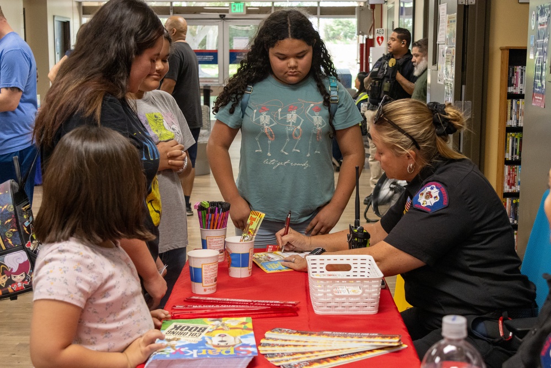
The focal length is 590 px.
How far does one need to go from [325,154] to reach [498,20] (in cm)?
273

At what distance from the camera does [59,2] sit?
12.6m

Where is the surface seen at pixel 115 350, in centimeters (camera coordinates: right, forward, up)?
(-34, 127, -35)

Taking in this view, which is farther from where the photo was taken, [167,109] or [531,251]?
[167,109]

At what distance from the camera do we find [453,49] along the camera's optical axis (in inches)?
181

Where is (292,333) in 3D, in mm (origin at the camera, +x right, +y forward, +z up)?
(40, 1376, -345)

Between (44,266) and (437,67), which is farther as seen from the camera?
(437,67)

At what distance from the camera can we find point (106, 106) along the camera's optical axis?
1.55 meters

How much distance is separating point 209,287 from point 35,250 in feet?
2.16

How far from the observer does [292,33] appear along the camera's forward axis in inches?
89.1

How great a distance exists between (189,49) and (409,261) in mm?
3864

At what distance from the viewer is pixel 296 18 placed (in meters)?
2.31

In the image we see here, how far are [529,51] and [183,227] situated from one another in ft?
7.10

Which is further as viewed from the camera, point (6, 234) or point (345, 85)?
point (345, 85)

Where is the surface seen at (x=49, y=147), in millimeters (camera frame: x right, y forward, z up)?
(-590, 1556, 95)

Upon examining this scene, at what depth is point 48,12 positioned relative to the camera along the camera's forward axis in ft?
38.9

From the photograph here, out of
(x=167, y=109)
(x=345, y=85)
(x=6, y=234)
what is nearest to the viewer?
(x=6, y=234)

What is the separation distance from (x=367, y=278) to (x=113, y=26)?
95 cm

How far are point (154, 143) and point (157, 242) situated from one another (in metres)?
0.35

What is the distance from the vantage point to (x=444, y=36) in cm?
485

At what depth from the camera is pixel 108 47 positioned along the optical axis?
1.59 metres

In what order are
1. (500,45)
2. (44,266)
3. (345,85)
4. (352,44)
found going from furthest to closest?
(352,44), (345,85), (500,45), (44,266)

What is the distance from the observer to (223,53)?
14406mm
